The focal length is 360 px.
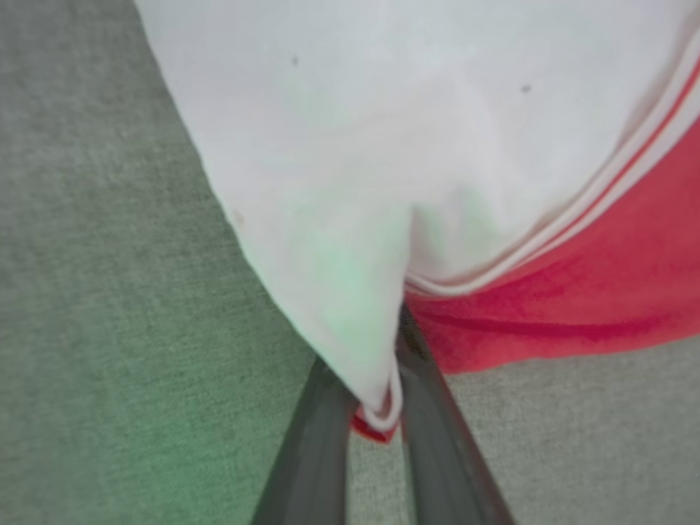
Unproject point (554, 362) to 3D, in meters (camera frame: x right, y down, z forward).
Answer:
(0.063, 0.031, 0.107)

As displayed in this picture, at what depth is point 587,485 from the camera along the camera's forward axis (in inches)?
5.01

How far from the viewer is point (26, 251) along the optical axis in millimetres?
92

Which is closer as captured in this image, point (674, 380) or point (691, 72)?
point (691, 72)

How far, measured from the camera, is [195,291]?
0.096 metres

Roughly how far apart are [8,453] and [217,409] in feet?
0.183

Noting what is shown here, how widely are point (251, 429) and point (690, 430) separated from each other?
163 millimetres

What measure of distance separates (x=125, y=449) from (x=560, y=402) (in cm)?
13.3

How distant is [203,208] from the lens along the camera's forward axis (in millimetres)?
93

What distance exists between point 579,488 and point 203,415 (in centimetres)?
13.5

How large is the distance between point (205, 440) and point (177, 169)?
0.075 metres

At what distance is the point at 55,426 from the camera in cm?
9.9

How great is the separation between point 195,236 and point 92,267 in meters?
0.027

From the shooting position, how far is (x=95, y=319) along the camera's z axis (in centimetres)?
9.5

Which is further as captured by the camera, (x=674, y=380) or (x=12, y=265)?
(x=674, y=380)

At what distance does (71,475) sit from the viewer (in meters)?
0.101

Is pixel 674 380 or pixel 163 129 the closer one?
pixel 163 129

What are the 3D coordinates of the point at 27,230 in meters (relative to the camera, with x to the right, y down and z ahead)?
(-0.081, -0.008, 0.091)

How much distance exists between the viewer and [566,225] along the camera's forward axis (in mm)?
97

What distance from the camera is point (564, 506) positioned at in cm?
12.8

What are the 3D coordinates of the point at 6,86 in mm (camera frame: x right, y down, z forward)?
(-82, -42, 85)
